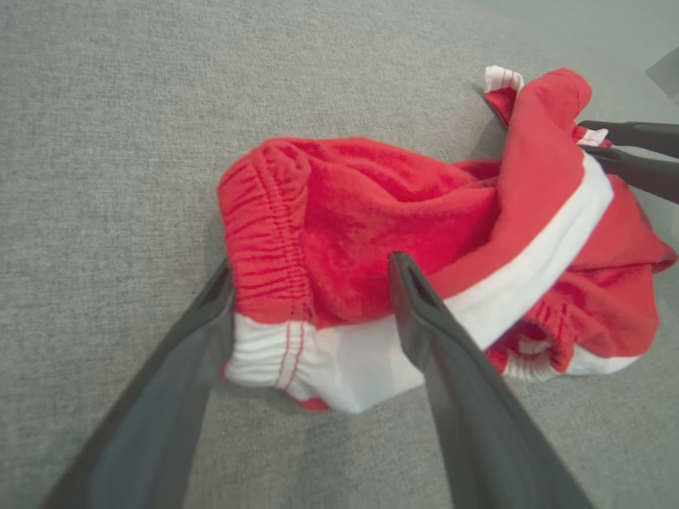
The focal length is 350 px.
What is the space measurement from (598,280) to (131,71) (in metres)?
0.239

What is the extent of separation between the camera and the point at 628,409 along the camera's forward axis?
19.1 cm

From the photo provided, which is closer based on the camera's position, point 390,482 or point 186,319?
point 186,319

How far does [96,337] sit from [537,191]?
0.522ft

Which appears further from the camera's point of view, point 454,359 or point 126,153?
point 126,153

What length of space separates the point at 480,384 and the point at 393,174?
0.081 meters

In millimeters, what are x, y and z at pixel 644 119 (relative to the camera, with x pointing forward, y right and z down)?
(384, 330, -146)

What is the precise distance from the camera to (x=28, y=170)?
4.11 inches

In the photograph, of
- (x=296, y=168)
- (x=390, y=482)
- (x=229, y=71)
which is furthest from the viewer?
(x=229, y=71)

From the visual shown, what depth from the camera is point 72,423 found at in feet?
0.293

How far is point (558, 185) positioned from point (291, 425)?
132mm

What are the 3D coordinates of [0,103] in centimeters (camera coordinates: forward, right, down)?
(10.8, -12.3, -5.5)

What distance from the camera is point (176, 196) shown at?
0.123 m

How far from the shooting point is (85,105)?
12.1 cm

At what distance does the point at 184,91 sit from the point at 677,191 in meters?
0.261

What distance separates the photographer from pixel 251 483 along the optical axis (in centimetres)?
10.5

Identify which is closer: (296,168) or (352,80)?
(296,168)

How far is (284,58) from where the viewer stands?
176mm

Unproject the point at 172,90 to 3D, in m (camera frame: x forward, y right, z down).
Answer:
(0.139, -0.072, -0.071)

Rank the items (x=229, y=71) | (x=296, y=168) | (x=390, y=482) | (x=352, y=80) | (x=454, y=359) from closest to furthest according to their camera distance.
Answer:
(x=454, y=359) < (x=296, y=168) < (x=390, y=482) < (x=229, y=71) < (x=352, y=80)

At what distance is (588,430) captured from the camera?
17.4 centimetres

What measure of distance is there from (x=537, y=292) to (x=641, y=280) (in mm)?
126

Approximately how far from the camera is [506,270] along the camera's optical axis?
0.113m
